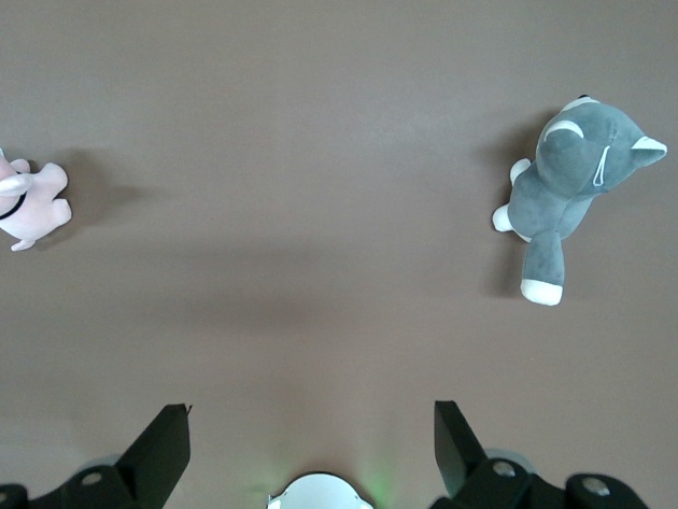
Let me know the depth of the surface at column 38, row 155. Round it. Tell me briefly.
=> Its depth is about 65 cm.
What depth would a depth sensor at the camera report for the surface at column 122, row 203? Round it. Tell me briefly.
=> Maybe 66 cm.
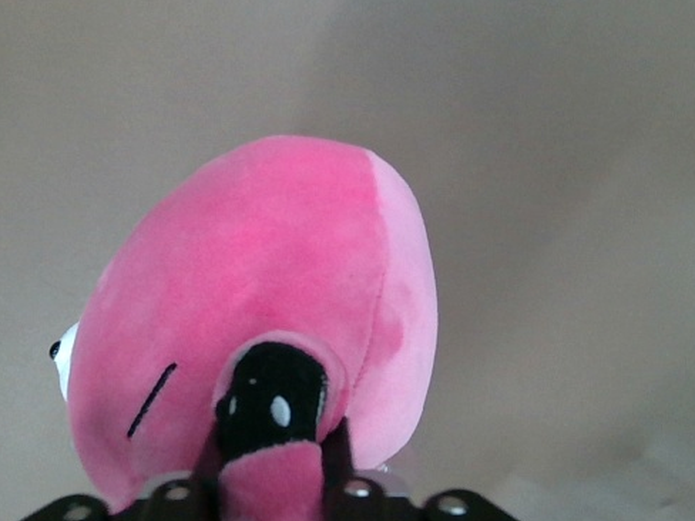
Let me know the depth of the surface at column 598, row 131. Round it. Tell me briefly.
=> Its depth is about 50 cm.
What depth would a depth sensor at the camera report for the surface at column 398, row 180? Round it. Tell me briefly.
=> Maybe 19 cm.
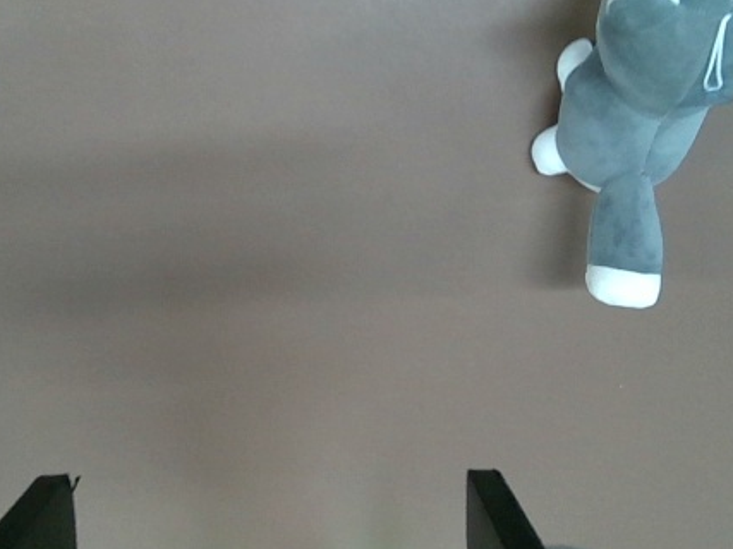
Let me know the depth of the surface at column 675, row 83. Round it. Tell me briefly.
=> Its depth is about 43 cm.
What depth would a depth sensor at the camera report for the surface at column 344, row 151? Round it. Tell me briefly.
=> Maybe 57 cm.
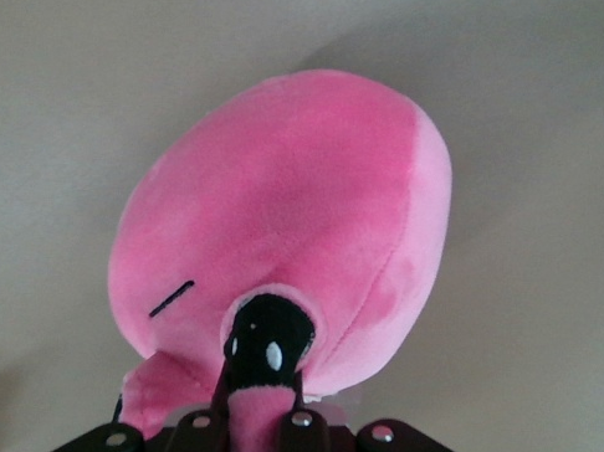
Let me know the depth of the surface at column 206, row 207. Round it. Tell me briefly.
=> Its depth is about 18 cm.
What depth would a depth sensor at the camera report for the surface at column 552, row 199? Round it. Tell me briefly.
=> Maybe 31 cm.
